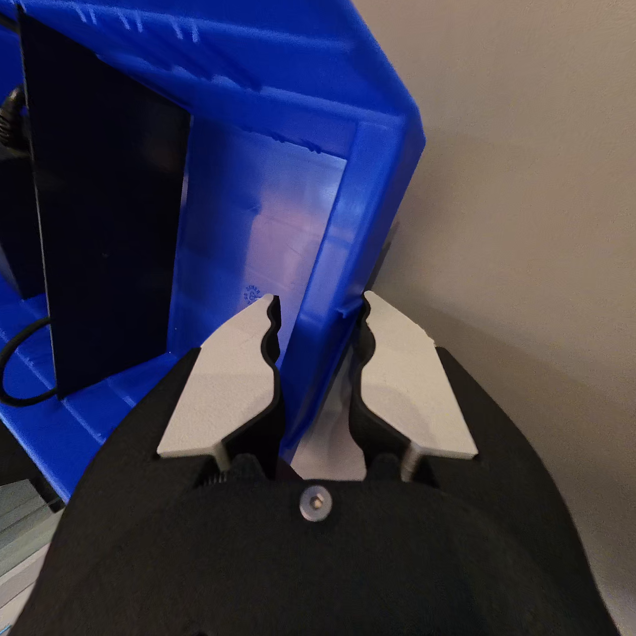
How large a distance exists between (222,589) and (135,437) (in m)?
0.04

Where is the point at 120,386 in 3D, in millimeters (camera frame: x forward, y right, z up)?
(197, -146, -51)

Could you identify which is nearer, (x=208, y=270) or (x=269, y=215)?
(x=269, y=215)

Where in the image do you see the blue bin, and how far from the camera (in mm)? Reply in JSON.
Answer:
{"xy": [344, 275], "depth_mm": 94}

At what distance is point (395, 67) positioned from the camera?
0.12m

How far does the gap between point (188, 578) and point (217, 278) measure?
0.17 metres

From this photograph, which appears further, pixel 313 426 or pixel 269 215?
pixel 313 426

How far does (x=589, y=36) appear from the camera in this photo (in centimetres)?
8.8

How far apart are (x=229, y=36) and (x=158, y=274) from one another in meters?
0.16

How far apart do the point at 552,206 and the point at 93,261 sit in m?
0.23

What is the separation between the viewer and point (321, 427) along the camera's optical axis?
18.1cm

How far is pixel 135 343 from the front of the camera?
8.11 inches

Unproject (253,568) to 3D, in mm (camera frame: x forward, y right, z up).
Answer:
(41, -10, -39)

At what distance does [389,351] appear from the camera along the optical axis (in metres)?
0.09

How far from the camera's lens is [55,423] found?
0.539 feet

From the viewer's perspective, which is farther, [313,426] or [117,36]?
[313,426]

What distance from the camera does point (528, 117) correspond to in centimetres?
9.9

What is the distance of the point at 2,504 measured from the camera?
334.9 centimetres
